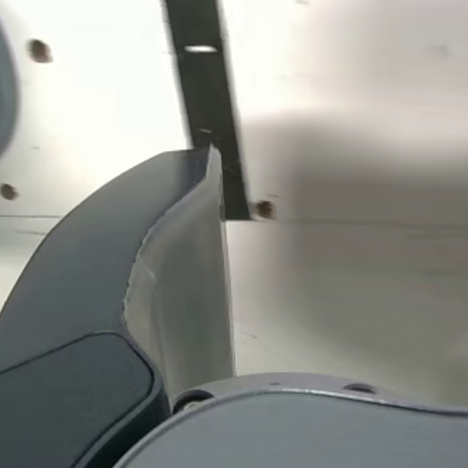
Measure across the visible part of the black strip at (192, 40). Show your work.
Physical size ≈ 1.7 cm
Opposite edges: (173, 44), (221, 36)
Apparent size = √((221 - 173)² + (44 - 36)²) = 49 px
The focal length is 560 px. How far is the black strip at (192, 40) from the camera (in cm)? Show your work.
Depth = focal length × physical size / apparent size = 560 × 1.7 / 49 = 19.4 cm
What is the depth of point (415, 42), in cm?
17.1
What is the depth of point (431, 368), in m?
0.235
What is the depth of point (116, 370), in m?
0.070
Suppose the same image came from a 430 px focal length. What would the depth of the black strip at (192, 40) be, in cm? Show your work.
Depth = focal length × physical size / apparent size = 430 × 1.7 / 49 = 14.9 cm
